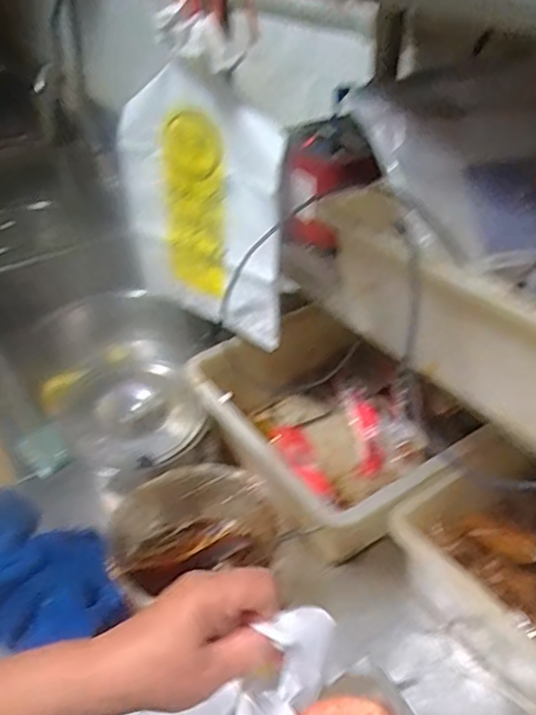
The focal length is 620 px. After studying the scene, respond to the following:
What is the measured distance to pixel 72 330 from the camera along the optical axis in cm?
145.6

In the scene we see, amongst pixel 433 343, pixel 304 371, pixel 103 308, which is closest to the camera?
pixel 433 343

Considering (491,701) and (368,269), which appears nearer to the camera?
(368,269)

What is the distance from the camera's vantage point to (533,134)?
554 millimetres

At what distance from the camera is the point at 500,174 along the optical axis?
541 mm

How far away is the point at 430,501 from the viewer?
2.073 ft

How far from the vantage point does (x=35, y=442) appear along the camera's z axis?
833mm

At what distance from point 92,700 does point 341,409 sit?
598mm

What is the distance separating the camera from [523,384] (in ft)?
1.400

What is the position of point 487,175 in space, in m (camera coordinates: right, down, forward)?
(0.191, -0.158, 0.540)

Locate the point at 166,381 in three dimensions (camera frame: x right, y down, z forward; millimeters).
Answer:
(-125, 30, 771)

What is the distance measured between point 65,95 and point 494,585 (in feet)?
5.468

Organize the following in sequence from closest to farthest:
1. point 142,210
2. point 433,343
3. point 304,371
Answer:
1. point 433,343
2. point 142,210
3. point 304,371

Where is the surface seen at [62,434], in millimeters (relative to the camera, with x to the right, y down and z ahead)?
(-268, 101, 811)

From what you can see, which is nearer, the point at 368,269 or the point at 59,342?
the point at 368,269

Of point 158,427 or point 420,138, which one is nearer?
point 420,138

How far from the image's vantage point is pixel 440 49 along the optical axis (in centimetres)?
75.3

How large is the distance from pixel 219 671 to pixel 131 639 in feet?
0.172

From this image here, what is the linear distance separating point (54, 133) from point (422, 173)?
67.59 inches

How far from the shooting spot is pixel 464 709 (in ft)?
1.917

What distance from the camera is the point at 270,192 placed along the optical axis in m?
0.685

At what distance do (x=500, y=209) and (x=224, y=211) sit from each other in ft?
1.039

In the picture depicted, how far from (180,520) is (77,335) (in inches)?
34.75
